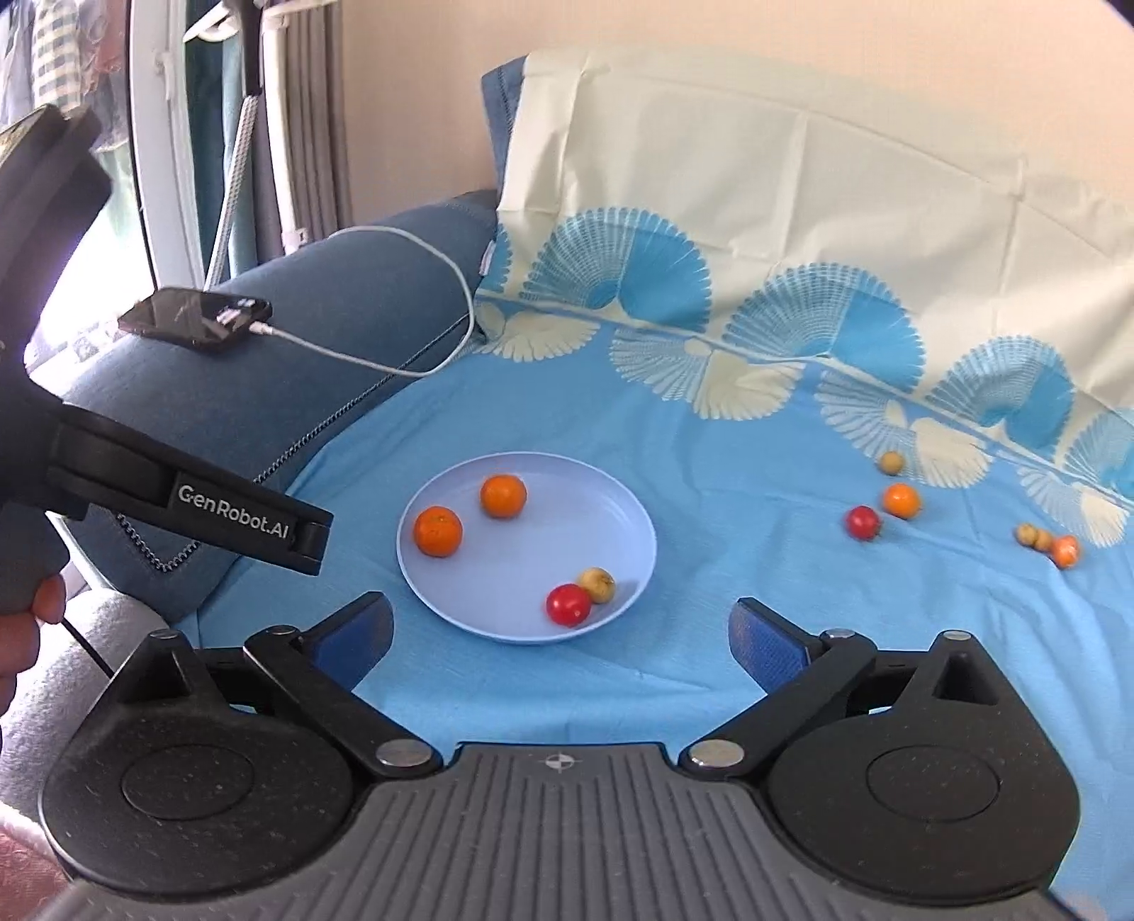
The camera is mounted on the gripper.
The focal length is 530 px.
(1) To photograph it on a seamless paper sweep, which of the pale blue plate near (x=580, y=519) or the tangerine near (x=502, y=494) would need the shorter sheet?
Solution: the tangerine
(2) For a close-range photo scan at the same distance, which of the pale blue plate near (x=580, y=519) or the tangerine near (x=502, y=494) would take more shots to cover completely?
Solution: the pale blue plate
